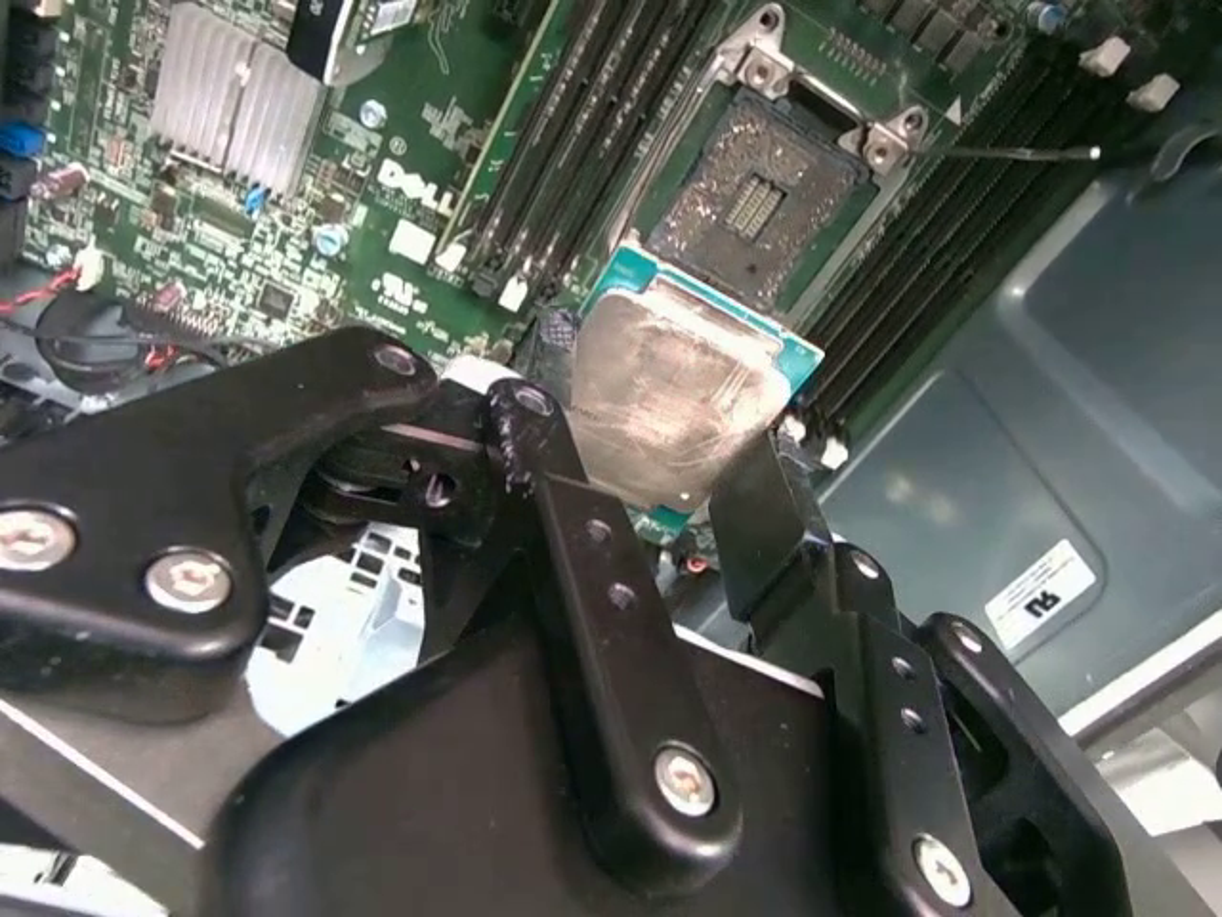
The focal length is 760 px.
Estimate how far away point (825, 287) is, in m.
0.267
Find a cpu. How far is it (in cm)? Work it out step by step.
Pixel: (678, 392)
Opposite edges: (575, 339), (744, 444)
Size in pixels = √((744 - 575)² + (444 - 339)²) = 199 px
Actual size ≈ 3.9 cm
Distance = focal length × actual size / size in pixels = 760 × 3.9 / 199 = 14.9 cm
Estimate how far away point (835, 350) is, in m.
0.277
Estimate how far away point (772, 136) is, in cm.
23.6
